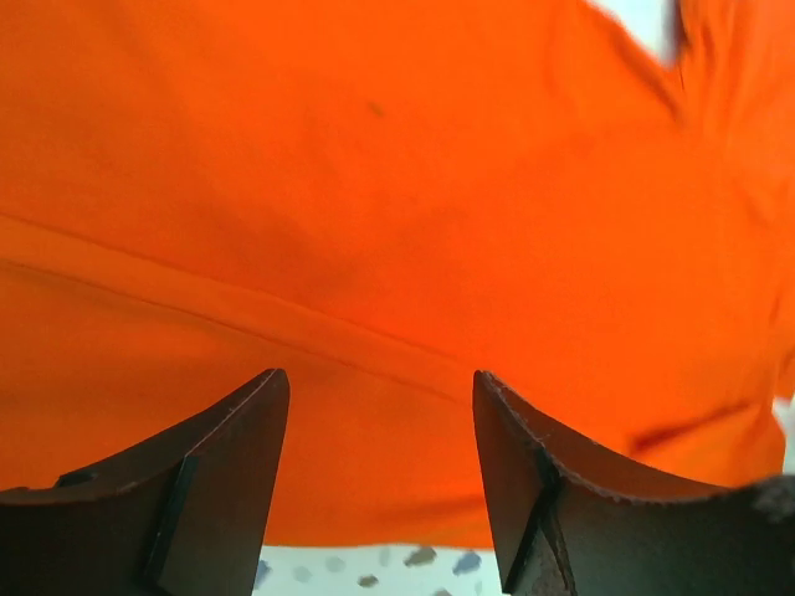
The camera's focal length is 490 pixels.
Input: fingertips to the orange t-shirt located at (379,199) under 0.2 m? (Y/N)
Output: Y
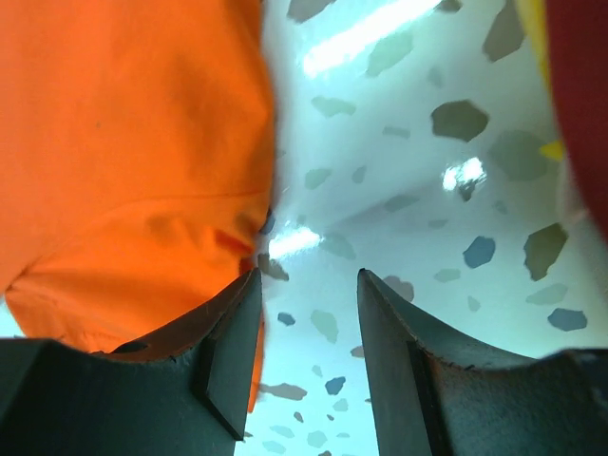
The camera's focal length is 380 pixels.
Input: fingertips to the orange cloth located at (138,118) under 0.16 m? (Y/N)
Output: Y
